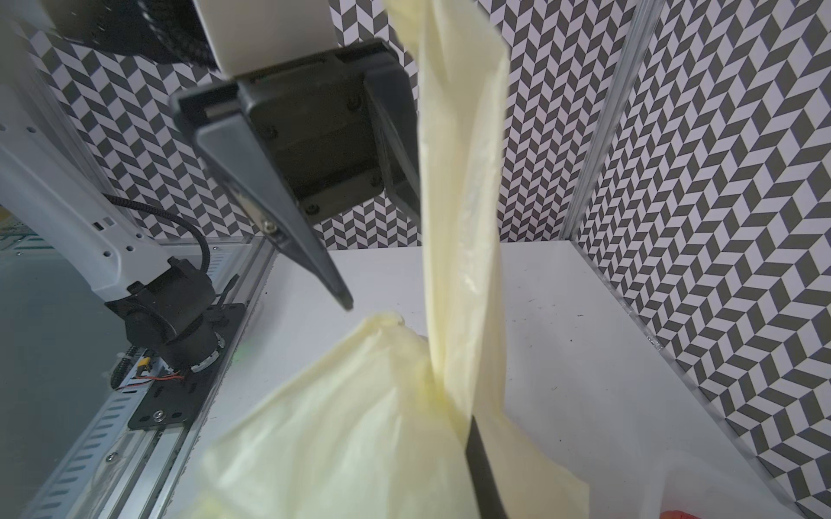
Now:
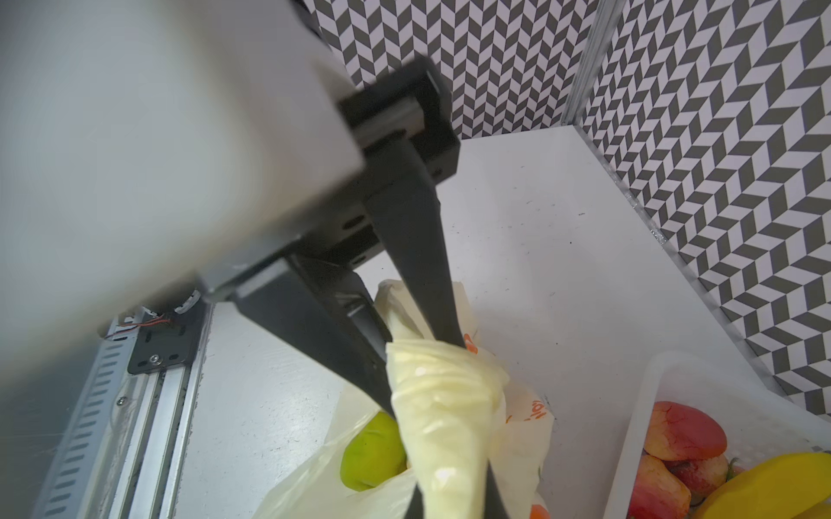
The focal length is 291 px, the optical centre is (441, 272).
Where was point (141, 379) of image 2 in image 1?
[138, 435]
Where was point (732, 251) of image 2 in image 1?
[725, 360]
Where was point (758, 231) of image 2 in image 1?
[745, 343]
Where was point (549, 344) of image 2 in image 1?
[552, 442]
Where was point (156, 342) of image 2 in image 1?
[164, 398]
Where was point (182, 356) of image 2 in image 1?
[185, 415]
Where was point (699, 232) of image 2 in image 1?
[691, 341]
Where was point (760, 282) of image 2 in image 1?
[757, 393]
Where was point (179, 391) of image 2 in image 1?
[171, 453]
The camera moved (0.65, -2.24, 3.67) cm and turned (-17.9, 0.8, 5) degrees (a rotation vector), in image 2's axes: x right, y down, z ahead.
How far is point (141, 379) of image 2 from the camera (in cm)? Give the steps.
In image 1: (138, 435)
Lens distortion: small, but non-square pixels can throw off triangulation
Depth ≈ 36.5 cm
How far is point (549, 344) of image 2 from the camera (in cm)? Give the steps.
In image 1: (552, 442)
Lens distortion: small, but non-square pixels can throw off triangulation
Depth ≈ 40.2 cm
